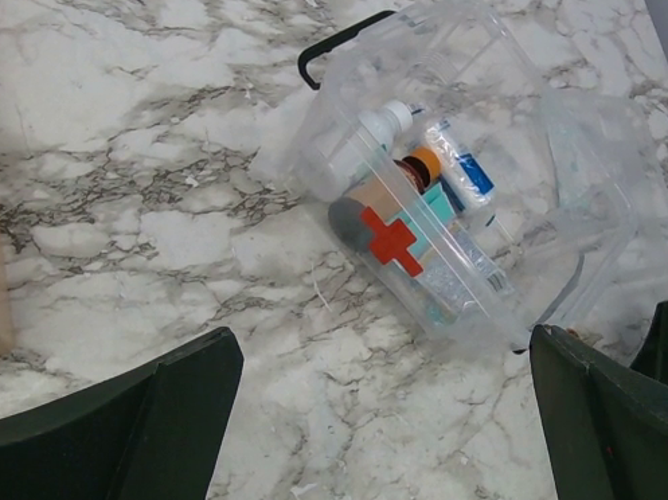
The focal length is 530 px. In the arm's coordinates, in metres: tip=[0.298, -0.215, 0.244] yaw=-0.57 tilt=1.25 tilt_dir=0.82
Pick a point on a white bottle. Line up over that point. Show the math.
White bottle: pixel (343, 170)
Spot straight below the gripper: (231, 402)
Error right in the image ≈ 0.041 m
Error up in the image ≈ 0.139 m
Image right, in the arm's axes = (cos(yaw), sin(yaw)) = (cos(-0.57), sin(-0.57)) = (0.842, -0.540)
Image up, in the arm's axes = (-sin(yaw), cos(yaw)) = (0.540, 0.842)
Move = error right * image right + error up * image up = 0.041 * (0.842, -0.540) + 0.139 * (0.540, 0.842) = (0.110, 0.095) m
Goal = tip + move = (0.298, -0.215) + (0.110, 0.095) = (0.408, -0.120) m
Length of the move = sqrt(0.110^2 + 0.095^2) = 0.145 m
Lined up to begin with (within 0.02 m)? 0.145 >= 0.02, so no
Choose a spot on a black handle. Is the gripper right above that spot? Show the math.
Black handle: pixel (325, 46)
Spot straight below the gripper: (231, 402)
Error right in the image ≈ 0.023 m
Error up in the image ≈ 0.225 m
Image right, in the arm's axes = (cos(yaw), sin(yaw)) = (cos(-0.57), sin(-0.57)) = (0.842, -0.540)
Image up, in the arm's axes = (-sin(yaw), cos(yaw)) = (0.540, 0.842)
Move = error right * image right + error up * image up = 0.023 * (0.842, -0.540) + 0.225 * (0.540, 0.842) = (0.141, 0.177) m
Goal = tip + move = (0.298, -0.215) + (0.141, 0.177) = (0.439, -0.038) m
Length of the move = sqrt(0.141^2 + 0.177^2) = 0.226 m
Lined up (within 0.02 m)? 0.226 >= 0.02, so no
